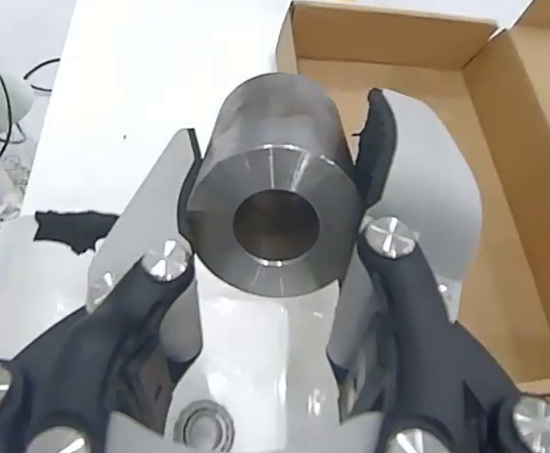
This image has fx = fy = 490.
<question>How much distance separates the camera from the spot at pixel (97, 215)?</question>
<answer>26.9 cm, roughly.</answer>
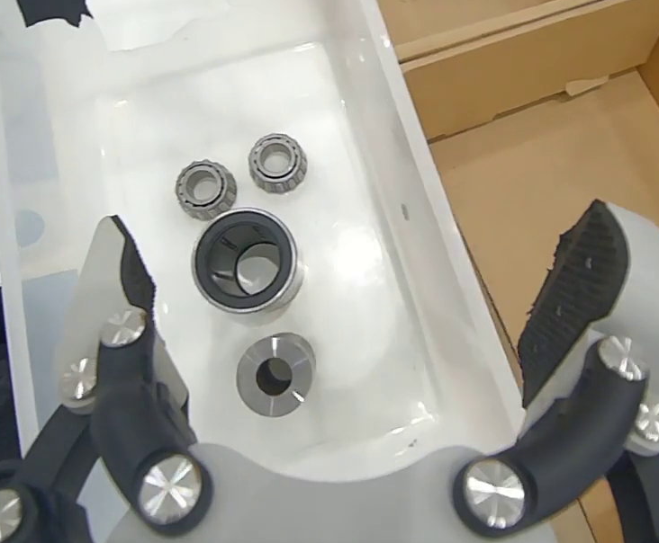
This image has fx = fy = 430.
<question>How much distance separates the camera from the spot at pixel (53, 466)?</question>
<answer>8.4 cm, roughly.</answer>
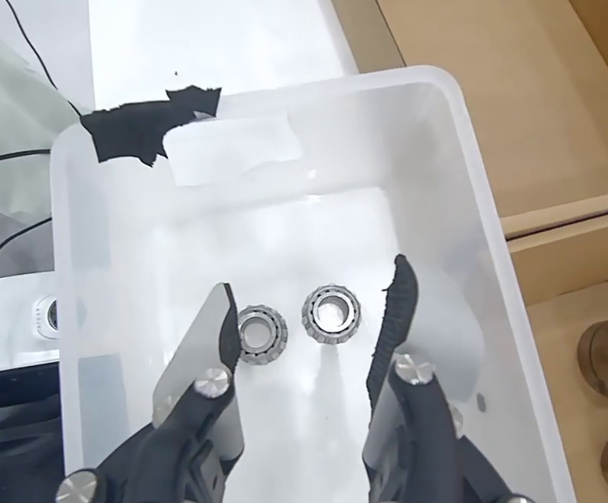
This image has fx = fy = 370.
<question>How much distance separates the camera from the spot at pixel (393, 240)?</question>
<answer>25.9 cm, roughly.</answer>
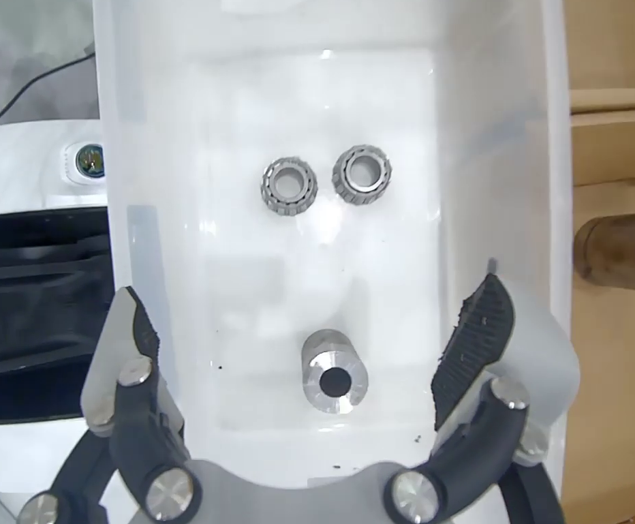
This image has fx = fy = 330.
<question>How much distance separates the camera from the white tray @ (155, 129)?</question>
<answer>22.0 cm, roughly.</answer>
